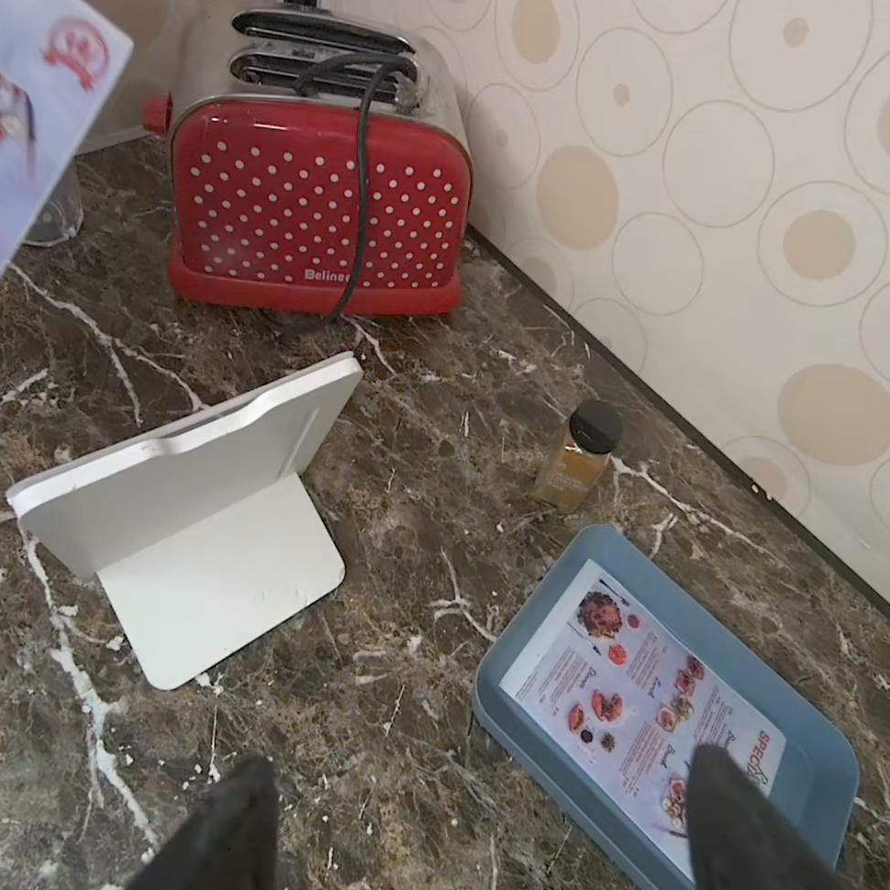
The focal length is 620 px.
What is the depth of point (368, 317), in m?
0.631
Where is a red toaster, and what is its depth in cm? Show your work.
Pixel: (260, 119)
Edges: (170, 156), (469, 163)
Size in pixels = sqrt((469 - 170)^2 + (163 - 156)^2) = 299 px
Real size ≈ 23.4 cm
Distance = focal length * real size / size in pixels = 620 * 23.4 / 299 = 48.5 cm
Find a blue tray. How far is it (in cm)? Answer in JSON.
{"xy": [817, 769], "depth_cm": 49.6}
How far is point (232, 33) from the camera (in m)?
0.494
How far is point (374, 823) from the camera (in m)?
0.403
